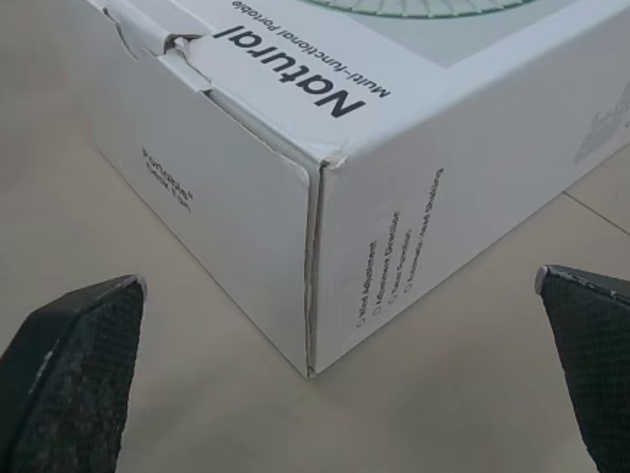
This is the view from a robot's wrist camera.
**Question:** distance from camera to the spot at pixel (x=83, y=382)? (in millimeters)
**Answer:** 70 millimeters from the camera.

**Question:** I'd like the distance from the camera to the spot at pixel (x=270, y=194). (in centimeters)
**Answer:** 13.1 centimeters, roughly.

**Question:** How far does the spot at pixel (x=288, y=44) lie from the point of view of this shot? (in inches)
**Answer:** Somewhere near 5.6 inches.

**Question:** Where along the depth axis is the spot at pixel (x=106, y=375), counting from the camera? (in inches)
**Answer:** Maybe 3.1 inches.

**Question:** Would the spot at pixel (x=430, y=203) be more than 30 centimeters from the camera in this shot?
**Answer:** No

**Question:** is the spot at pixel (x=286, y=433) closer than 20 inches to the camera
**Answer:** Yes

